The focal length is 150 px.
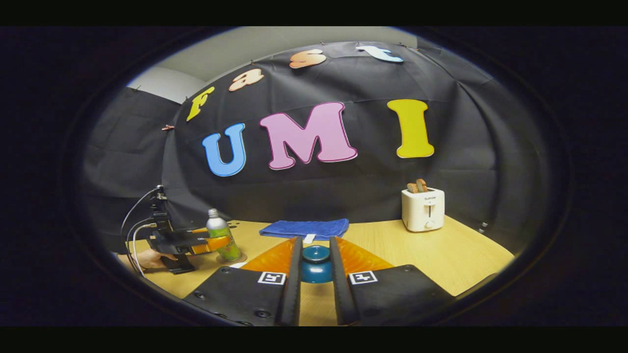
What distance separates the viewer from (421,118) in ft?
1.192

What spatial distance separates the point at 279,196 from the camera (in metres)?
0.646

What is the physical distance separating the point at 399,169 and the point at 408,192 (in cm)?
10.4

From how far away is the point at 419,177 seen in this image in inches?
17.52

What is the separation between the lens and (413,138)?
0.406 metres

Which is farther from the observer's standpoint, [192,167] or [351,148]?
[192,167]

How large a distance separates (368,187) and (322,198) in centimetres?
18.9

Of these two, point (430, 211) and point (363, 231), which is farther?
point (363, 231)

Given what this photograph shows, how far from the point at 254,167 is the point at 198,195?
1.523 ft

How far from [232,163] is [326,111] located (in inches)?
20.55

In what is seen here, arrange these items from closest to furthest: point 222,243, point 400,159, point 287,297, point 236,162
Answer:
point 287,297 → point 222,243 → point 400,159 → point 236,162

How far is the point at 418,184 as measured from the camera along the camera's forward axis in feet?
1.301

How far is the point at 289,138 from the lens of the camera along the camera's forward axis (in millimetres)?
545

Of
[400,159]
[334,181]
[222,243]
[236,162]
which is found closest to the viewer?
[222,243]

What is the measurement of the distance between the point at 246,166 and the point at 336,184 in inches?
16.52

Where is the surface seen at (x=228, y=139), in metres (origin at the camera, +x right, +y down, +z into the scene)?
(-0.434, -0.277, 0.613)

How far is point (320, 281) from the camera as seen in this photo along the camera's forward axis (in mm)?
99

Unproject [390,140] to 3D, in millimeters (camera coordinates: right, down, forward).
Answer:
(265, -190, 441)

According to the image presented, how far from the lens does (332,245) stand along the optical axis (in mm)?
122

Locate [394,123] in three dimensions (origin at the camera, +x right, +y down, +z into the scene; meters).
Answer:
(0.281, -0.260, 0.413)

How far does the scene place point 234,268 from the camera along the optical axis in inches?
2.65

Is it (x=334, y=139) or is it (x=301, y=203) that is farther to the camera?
(x=301, y=203)

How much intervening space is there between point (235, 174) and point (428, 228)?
847mm
